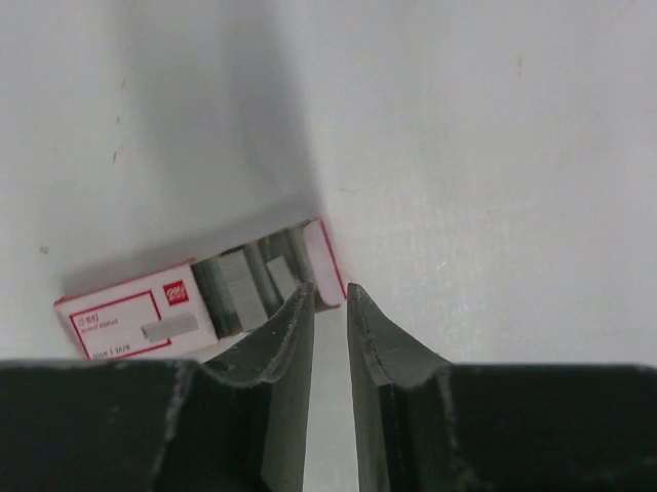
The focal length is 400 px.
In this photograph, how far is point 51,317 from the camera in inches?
7.46

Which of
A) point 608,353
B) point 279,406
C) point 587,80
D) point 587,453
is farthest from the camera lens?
point 608,353

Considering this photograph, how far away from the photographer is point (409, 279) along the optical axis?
184mm

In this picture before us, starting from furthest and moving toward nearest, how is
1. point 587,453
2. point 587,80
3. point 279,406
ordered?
point 587,80 > point 279,406 > point 587,453

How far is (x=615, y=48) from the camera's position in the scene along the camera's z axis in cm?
16.4

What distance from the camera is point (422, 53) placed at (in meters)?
0.166

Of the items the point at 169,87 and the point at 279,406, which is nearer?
the point at 279,406

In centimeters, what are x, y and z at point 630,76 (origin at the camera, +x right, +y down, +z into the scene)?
(12.4, -7.2, 16.5)

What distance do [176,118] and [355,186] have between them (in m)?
0.083

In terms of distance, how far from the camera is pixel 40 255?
184 mm

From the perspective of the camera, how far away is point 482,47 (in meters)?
0.165

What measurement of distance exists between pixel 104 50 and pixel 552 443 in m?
0.204

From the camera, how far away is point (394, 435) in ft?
0.181

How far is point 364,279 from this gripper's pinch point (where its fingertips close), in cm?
3.8

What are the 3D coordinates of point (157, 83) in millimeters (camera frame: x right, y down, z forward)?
(-75, -71, 170)

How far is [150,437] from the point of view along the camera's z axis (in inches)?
1.22

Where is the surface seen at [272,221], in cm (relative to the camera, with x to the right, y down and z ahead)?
(-2.7, -1.2, 17.9)

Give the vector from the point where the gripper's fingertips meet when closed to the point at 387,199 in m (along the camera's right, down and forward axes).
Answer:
(0.025, -0.039, 0.027)

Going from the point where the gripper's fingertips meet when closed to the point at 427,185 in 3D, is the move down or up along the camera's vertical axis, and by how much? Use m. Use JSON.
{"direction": "up", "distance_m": 0.045}

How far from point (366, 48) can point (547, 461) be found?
0.552 feet

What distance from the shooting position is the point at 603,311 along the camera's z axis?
18.4 cm

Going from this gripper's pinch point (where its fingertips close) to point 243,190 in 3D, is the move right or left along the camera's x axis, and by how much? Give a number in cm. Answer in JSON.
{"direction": "left", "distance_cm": 3.8}

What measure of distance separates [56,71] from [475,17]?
17.8 cm

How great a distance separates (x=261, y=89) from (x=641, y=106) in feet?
0.527

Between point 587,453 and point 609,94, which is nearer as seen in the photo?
point 587,453

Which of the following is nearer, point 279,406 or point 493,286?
point 279,406

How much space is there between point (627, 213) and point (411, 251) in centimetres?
9.7
